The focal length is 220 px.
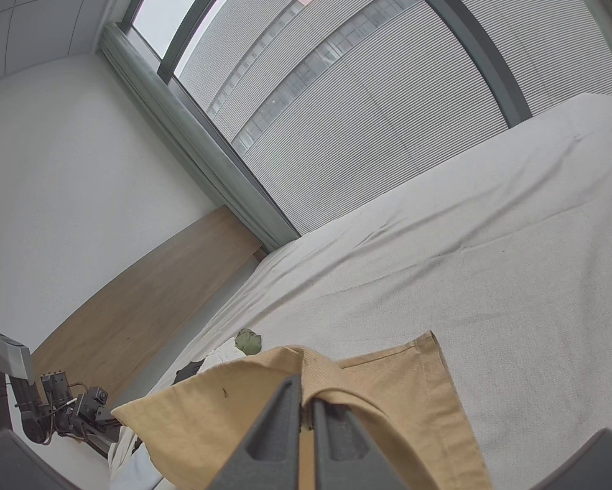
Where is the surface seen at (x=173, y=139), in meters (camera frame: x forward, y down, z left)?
(1.269, -0.730, 0.891)

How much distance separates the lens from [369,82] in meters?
0.872

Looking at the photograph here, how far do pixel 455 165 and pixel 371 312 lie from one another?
2.127ft

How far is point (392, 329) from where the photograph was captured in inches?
11.29

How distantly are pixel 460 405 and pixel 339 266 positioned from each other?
18.16 inches

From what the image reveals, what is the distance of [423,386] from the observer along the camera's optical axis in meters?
0.175

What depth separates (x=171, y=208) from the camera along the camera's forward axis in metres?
1.210

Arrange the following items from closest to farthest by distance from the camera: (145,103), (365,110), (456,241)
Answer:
(456,241) < (365,110) < (145,103)

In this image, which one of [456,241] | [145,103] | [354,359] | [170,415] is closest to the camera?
[170,415]

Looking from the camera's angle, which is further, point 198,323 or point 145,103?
point 145,103

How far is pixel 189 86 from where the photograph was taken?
124.7 cm

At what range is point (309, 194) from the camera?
129.5cm

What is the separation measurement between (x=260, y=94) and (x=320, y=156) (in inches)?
20.33

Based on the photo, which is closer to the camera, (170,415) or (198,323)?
(170,415)

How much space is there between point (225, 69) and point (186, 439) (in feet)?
5.372

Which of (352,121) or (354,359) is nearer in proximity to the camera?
(354,359)

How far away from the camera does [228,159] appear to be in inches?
49.42

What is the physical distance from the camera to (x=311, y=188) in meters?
1.275

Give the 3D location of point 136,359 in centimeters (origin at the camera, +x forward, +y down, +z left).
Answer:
(72.5, 48.8, 75.0)

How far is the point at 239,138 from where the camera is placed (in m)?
1.315

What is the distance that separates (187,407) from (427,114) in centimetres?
120.2

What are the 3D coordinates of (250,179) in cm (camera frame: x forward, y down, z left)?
(134.8, -42.3, 35.2)

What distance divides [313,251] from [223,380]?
0.766m
